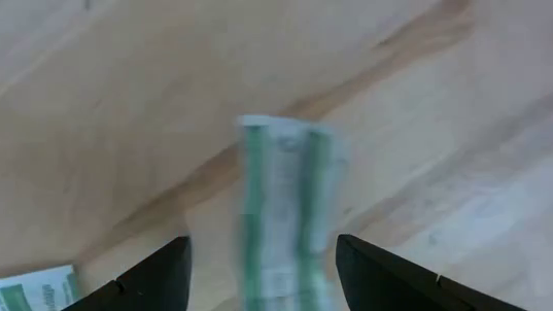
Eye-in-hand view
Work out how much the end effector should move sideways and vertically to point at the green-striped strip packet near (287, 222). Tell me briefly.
The offset is 9 mm to the right and 7 mm up.

